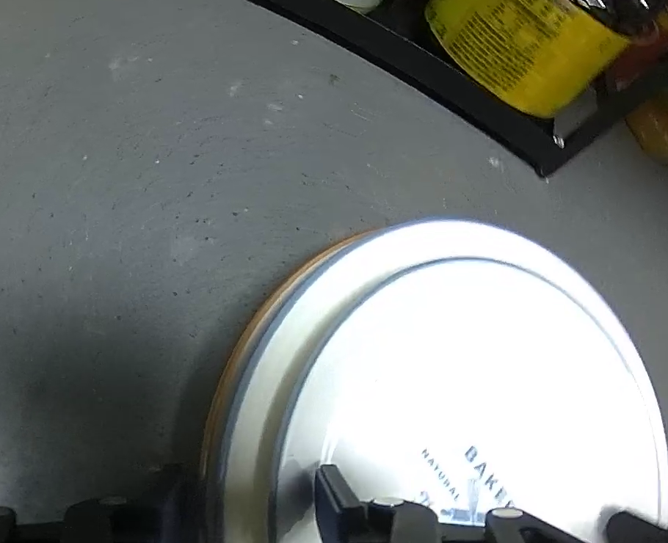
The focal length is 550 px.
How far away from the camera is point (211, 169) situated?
0.219 m

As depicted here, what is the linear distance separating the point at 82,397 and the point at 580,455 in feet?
0.617

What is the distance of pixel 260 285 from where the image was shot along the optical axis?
20.7 centimetres

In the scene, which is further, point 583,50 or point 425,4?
point 425,4

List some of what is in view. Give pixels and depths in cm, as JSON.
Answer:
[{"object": "white plate", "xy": [479, 371], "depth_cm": 18.3}, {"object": "black rack", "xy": [406, 41], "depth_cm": 26.6}]

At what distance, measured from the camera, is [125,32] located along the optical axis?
23.2cm

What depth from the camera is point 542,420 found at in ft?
0.631

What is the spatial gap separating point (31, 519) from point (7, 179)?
0.127 m

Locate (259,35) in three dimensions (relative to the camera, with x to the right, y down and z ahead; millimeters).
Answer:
(-34, -122, 263)

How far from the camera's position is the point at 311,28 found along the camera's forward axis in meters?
0.278

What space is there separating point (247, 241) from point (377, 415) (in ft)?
0.288

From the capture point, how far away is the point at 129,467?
16.3cm

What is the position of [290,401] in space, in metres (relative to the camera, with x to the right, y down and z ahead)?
(-0.012, 0.036, 0.147)

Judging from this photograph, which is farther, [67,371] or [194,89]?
[194,89]

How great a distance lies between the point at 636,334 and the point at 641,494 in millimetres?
129

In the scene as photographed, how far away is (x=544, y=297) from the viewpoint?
0.196m

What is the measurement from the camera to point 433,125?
0.935 ft

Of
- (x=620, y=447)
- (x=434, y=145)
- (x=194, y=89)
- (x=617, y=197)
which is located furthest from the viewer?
(x=617, y=197)
